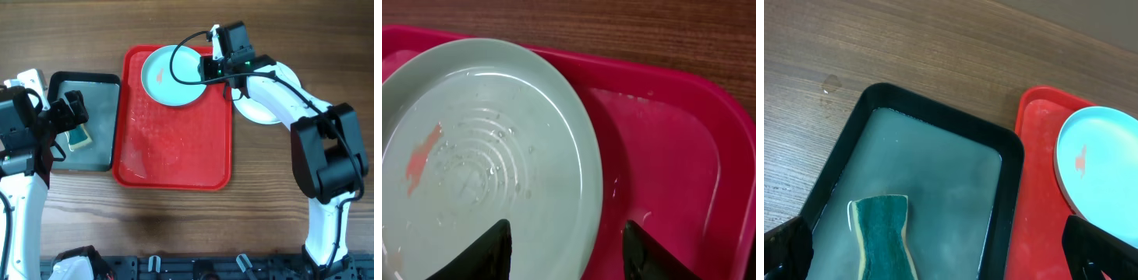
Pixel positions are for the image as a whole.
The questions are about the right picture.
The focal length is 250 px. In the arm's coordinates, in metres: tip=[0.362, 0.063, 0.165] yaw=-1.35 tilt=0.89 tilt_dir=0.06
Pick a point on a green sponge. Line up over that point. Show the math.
Green sponge: at (882, 233)
Spot straight below the gripper: (903, 242)
Error right in the image ≈ -0.019 m
Error up in the image ≈ 0.008 m
Image right, in the arm's axes = (cos(yaw), sin(yaw)) = (cos(-1.35), sin(-1.35)) = (0.219, -0.976)
Image up, in the arm's axes = (-sin(yaw), cos(yaw)) = (0.976, 0.219)
Move = error right × image right + error up × image up = -0.019 × (0.219, -0.976) + 0.008 × (0.976, 0.219) = (0.004, 0.020) m
Goal = tip + move = (0.362, 0.063) + (0.004, 0.020) = (0.366, 0.083) m
Length of the move = √(0.004² + 0.020²) = 0.02040 m
Lined up before the move (within 0.02 m)? 0.02040 ≥ 0.02, so no
